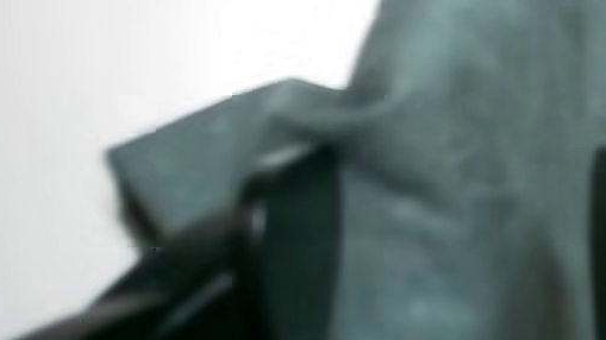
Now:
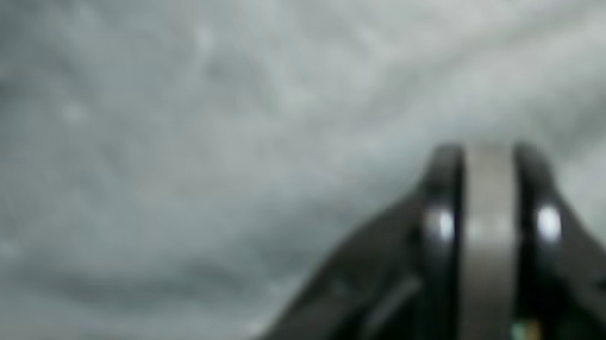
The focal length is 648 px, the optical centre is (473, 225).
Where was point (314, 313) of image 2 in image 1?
on the gripper
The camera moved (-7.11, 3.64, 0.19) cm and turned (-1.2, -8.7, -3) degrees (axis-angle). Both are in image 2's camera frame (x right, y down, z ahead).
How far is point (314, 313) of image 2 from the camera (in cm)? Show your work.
Same point in image 1: it moves with the camera, so can't triangulate
Depth ≈ 7.9 cm
